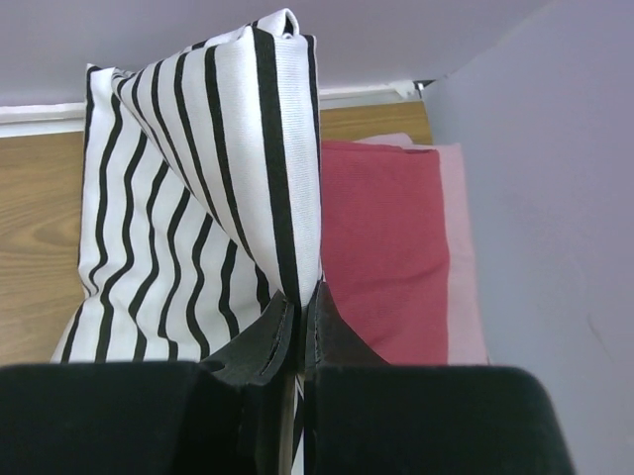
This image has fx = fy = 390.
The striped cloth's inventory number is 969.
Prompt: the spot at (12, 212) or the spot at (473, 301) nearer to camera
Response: the spot at (12, 212)

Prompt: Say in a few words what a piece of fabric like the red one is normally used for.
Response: Wiping, covering or wearing

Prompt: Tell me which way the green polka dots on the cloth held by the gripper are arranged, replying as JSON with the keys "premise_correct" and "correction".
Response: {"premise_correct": false, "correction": "The cloth held by the gripper has black stripes on white, not green polka dots."}

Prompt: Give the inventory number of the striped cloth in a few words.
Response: Inventory number 969

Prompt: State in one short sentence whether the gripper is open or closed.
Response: The gripper is closed, pinching the striped cloth.

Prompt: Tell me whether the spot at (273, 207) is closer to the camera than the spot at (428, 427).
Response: no

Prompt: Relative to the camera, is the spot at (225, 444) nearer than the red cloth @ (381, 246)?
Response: yes

